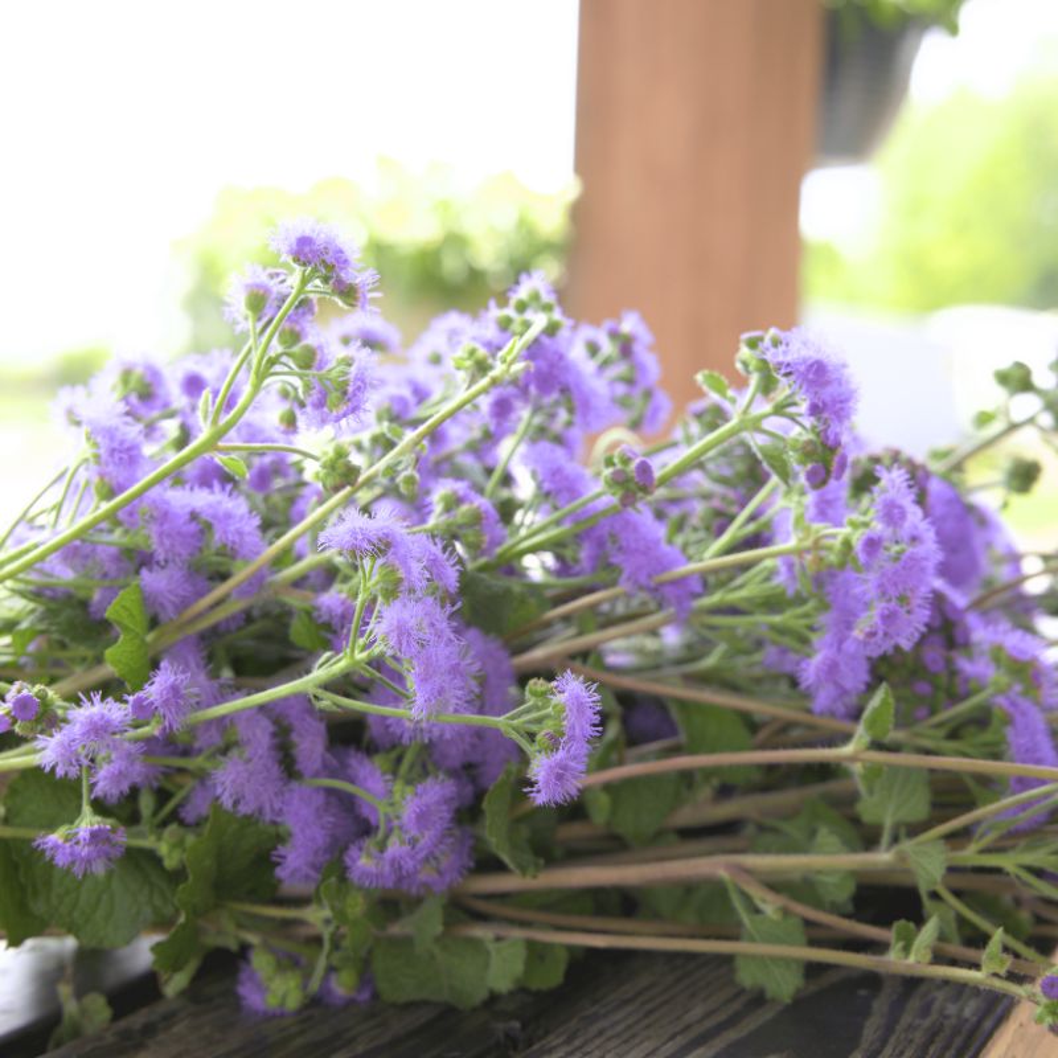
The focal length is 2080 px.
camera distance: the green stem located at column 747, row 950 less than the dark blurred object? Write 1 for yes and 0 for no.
1

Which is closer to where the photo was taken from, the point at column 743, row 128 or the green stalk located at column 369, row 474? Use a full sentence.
The nearer to the camera, of the point at column 743, row 128 and the green stalk located at column 369, row 474, is the green stalk located at column 369, row 474.

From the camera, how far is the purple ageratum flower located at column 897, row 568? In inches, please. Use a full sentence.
The purple ageratum flower located at column 897, row 568 is at a depth of 31.5 inches.

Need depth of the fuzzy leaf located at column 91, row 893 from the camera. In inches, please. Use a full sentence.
Measured from the camera, the fuzzy leaf located at column 91, row 893 is 30.5 inches away.

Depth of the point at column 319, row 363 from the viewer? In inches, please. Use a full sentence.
The scene depth at the point at column 319, row 363 is 29.8 inches.

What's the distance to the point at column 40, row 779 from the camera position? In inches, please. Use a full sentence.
The estimated depth of the point at column 40, row 779 from the camera is 30.1 inches.

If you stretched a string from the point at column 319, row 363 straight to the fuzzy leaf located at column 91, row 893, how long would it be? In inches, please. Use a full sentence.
The estimated distance from the fuzzy leaf located at column 91, row 893 to the point at column 319, row 363 is 8.4 inches.

